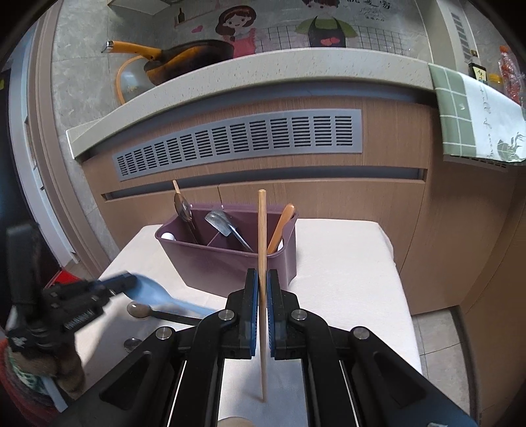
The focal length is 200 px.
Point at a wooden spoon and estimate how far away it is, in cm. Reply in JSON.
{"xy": [281, 227], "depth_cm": 24.4}
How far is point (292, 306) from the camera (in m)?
0.085
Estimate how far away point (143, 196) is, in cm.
47.6
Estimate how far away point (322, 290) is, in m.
0.268
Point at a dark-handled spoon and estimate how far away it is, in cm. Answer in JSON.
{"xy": [145, 310], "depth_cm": 26.0}
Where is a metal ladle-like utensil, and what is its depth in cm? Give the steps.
Location: (219, 222)
Edges: (210, 211), (252, 249)
Size in the image = √((252 - 210)² + (249 - 211)²) = 57 px
True size ≈ 8.1 cm
Distance = focal length × true size / size in the image = 200 × 8.1 / 57 = 28.4 cm
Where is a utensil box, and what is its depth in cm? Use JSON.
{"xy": [224, 263], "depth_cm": 22.8}
